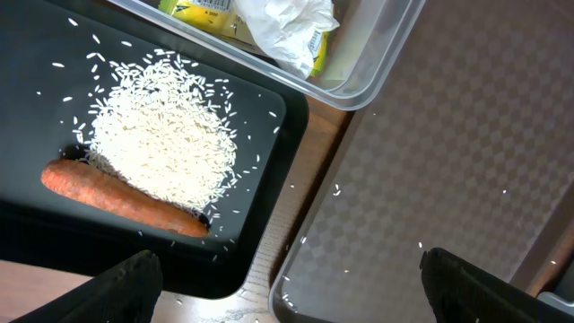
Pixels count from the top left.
Operator: Is the carrot stick small enough across to fit a 1 centimeter opening?
A) Yes B) No
Robot: B) No
Operator: Work out whether the large dark brown serving tray at (x=430, y=161) or the black tray at (x=268, y=117) is the more distant one.
A) the black tray B) the large dark brown serving tray
Robot: B) the large dark brown serving tray
Operator: Distance of the white napkin at (x=287, y=26) relative to the carrot stick at (x=121, y=197)?
A) 10.1 centimeters B) 17.9 centimeters
Robot: B) 17.9 centimeters
